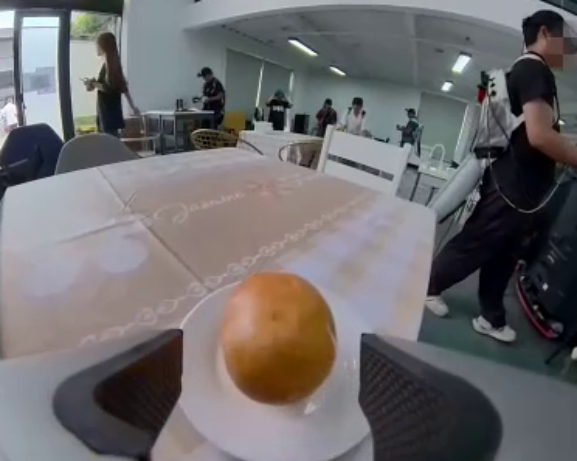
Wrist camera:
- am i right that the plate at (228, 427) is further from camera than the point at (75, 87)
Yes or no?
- No
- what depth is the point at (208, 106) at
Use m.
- 3.863 m.
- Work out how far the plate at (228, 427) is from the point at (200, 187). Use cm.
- approx 41.6 cm
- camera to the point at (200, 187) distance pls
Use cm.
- Around 44.3 cm.
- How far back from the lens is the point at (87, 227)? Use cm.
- Estimated at 26.0 cm.
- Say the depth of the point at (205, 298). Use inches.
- Roughly 7.5 in.
